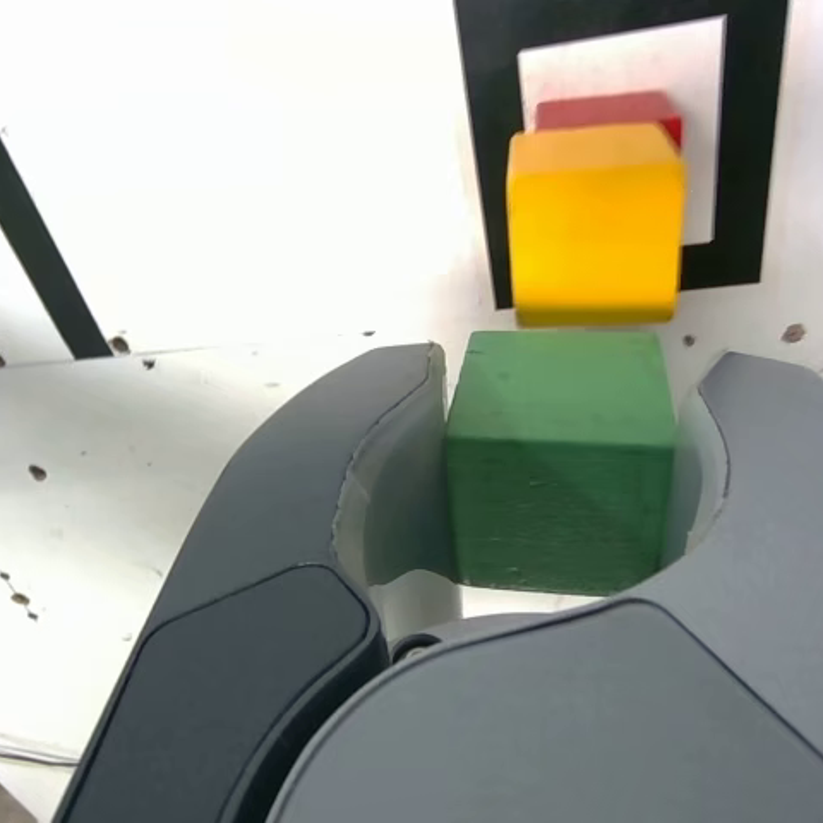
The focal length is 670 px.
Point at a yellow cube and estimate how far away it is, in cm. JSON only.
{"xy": [597, 225], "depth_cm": 15.2}
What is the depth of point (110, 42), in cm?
21.9
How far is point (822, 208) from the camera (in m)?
0.225
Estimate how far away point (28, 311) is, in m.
0.283
